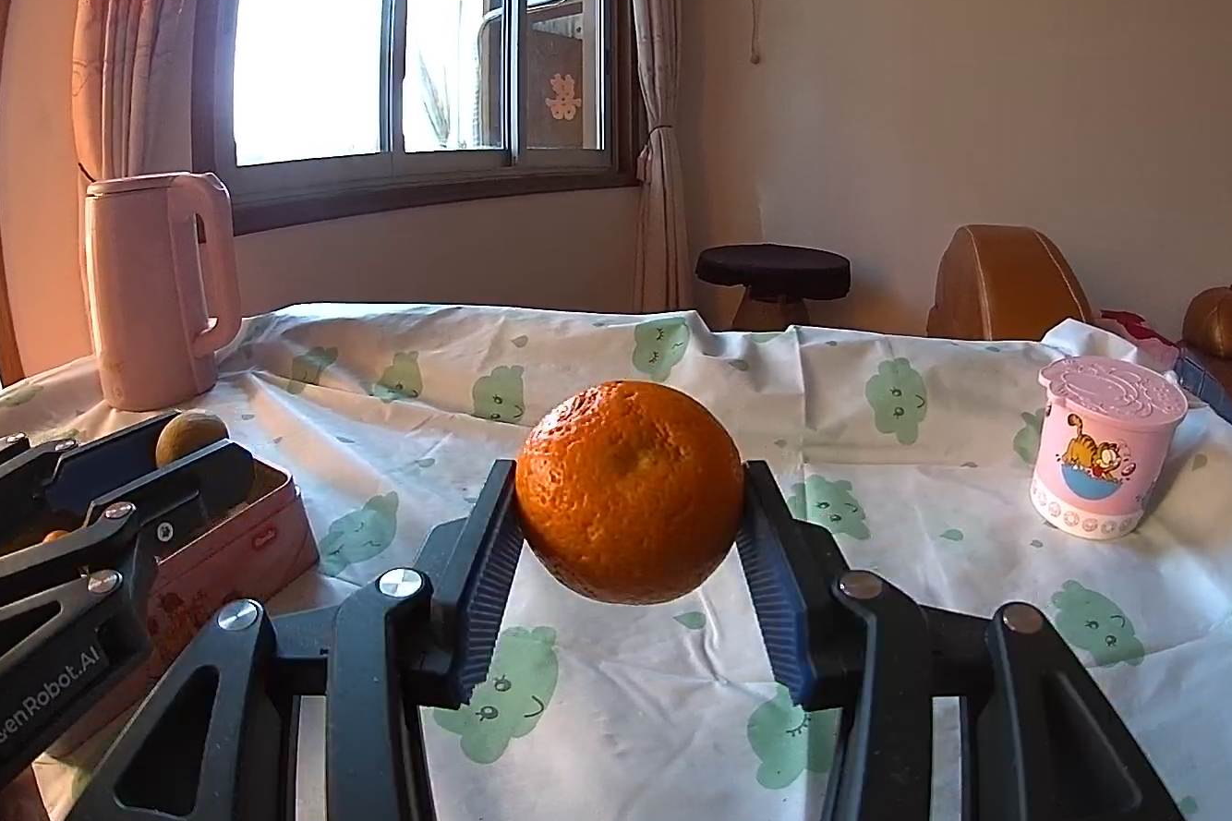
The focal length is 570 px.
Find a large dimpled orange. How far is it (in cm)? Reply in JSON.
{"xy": [626, 476], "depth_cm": 9.6}
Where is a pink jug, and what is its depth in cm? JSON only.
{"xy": [149, 268], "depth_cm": 37.2}
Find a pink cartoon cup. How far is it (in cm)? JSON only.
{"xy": [1093, 492], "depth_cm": 22.3}
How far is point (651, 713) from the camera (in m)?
0.169
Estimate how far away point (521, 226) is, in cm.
185.0
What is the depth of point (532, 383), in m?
0.409
